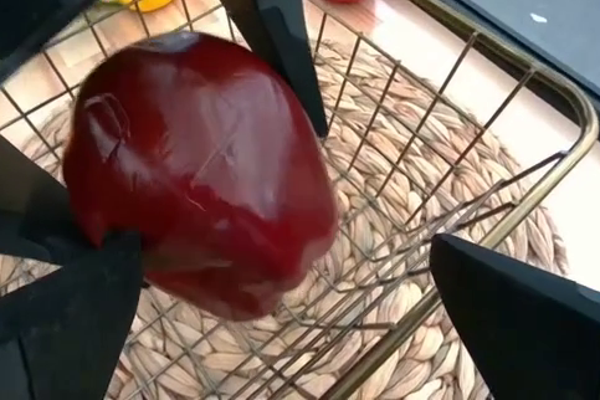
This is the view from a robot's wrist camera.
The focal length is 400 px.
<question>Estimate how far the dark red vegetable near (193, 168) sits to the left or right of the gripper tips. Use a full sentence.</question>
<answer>The left/right gap between the gripper fingers and the dark red vegetable near (193, 168) measures 25 mm to the left.</answer>
